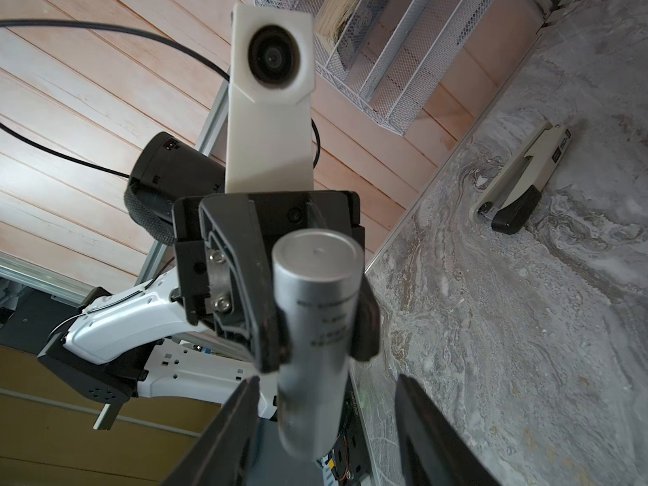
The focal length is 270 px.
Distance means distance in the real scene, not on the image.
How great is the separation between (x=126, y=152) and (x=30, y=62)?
0.18m

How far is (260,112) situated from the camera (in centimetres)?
12.6

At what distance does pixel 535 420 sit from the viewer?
26.4 cm

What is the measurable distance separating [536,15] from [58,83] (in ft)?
2.94

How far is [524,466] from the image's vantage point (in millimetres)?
258

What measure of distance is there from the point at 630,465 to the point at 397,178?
52.8cm

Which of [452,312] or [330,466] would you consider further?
[330,466]

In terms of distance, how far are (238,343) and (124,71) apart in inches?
23.50

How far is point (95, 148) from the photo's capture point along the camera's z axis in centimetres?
53.6

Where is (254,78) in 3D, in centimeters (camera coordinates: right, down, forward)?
(-3.0, -6.6, 11.7)

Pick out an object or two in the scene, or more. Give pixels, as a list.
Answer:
- lipstick (318, 303)

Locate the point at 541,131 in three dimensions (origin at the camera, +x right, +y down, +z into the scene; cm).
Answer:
(29.5, -14.1, 35.8)

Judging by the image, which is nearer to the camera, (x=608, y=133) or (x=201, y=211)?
(x=201, y=211)

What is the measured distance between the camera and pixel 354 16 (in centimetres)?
39.9

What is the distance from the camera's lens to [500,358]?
0.31m

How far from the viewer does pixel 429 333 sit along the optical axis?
41.6cm

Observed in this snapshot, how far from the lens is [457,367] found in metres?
0.35

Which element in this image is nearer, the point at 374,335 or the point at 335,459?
the point at 374,335
